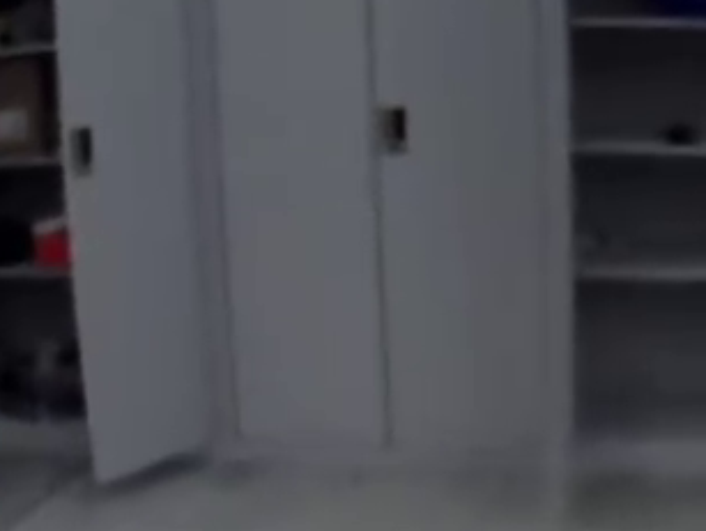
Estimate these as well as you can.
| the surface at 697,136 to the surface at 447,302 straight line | 2.8 ft |
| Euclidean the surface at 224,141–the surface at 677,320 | 4.8 ft |
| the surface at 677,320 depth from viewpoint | 12.3 ft |
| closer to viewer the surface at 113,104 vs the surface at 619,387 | The surface at 113,104 |
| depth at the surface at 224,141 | 11.8 ft |
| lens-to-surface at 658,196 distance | 12.1 ft |
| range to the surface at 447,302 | 11.5 ft |
